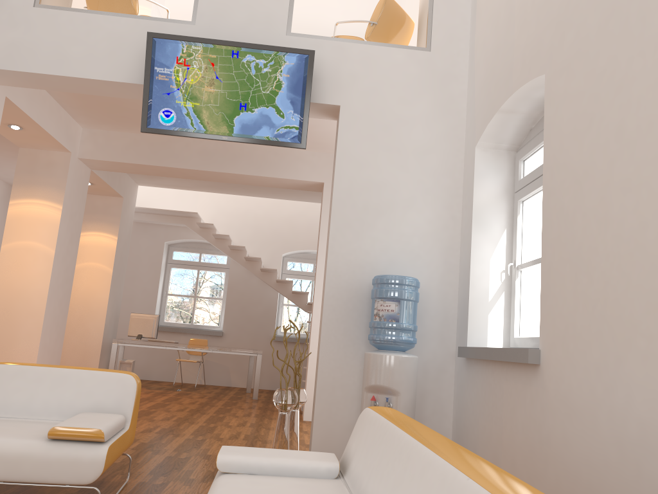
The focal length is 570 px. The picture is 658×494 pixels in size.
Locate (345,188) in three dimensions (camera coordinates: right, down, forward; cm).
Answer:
(14, -50, 487)

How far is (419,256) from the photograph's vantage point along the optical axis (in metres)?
4.81

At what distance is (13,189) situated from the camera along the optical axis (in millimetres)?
6919

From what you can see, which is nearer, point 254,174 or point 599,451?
point 599,451

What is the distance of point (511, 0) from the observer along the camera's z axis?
162 inches

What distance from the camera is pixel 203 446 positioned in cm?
481

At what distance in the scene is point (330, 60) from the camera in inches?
199

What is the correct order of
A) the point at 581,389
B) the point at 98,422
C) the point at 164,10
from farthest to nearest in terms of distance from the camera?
the point at 164,10 > the point at 98,422 > the point at 581,389

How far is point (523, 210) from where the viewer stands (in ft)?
14.7

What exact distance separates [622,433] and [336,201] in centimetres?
301

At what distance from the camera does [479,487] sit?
1234 mm

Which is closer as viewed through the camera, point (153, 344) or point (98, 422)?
point (98, 422)

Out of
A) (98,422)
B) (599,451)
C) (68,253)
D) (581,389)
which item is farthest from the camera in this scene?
(68,253)

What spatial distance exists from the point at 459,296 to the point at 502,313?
0.41 m

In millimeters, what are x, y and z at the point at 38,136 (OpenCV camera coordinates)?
(-3324, -1263, 6529)

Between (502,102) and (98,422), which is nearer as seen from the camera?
(98,422)

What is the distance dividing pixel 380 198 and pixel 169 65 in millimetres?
2075

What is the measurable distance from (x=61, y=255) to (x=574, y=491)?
6327mm

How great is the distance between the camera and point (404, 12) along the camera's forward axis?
5.20m

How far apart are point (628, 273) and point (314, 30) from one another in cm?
370

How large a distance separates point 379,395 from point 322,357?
0.61 m

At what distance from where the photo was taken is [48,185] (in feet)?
22.8

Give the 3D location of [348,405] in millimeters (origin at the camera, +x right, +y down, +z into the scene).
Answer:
(157, 1271, 4574)
